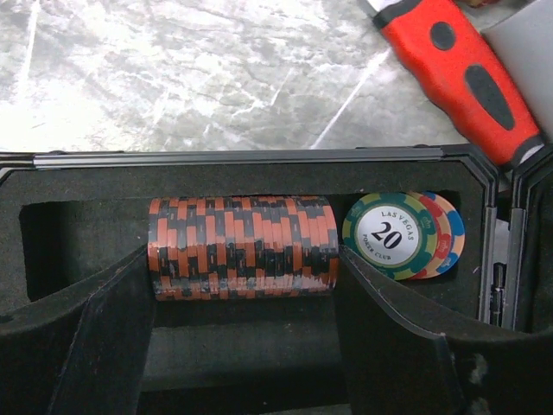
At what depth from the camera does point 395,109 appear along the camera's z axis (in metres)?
0.20

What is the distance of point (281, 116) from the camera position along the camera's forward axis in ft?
0.63

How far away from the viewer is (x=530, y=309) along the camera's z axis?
169mm

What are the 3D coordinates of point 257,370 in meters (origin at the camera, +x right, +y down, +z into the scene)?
(-0.009, 0.076, 0.175)

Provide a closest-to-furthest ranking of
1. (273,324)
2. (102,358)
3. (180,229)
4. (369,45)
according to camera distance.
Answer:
(102,358), (180,229), (273,324), (369,45)

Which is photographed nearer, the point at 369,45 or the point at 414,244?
the point at 414,244

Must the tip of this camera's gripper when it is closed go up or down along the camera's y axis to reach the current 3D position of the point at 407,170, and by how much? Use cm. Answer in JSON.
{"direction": "up", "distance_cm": 3.3}

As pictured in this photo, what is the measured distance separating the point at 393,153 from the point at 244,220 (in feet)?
0.21

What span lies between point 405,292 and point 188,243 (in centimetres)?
7.1

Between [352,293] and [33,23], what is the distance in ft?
0.61

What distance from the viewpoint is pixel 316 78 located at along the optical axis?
19.3cm

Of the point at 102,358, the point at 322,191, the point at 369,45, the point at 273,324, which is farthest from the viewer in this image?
the point at 369,45

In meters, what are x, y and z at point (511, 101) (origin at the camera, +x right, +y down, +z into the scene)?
(0.121, -0.055, 0.197)

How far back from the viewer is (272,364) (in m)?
0.18

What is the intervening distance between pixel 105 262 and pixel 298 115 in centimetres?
12.3

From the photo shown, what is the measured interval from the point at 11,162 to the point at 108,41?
7.9 centimetres

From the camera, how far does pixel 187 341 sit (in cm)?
16.9

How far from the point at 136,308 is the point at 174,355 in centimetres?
6.9

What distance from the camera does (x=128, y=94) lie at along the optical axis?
180 millimetres

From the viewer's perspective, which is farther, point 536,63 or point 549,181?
point 536,63

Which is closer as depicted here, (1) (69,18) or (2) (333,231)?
(2) (333,231)

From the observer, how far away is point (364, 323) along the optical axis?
0.10 metres

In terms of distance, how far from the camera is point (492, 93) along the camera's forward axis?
0.636ft

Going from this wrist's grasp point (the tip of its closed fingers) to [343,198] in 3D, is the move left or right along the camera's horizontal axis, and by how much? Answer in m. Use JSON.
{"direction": "right", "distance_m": 0.041}

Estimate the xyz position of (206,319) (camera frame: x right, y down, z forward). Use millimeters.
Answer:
(-32, 51, 168)

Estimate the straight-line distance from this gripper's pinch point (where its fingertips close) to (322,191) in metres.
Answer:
0.04

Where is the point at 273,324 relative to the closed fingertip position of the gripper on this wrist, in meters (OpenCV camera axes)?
(0.011, 0.036, 0.026)
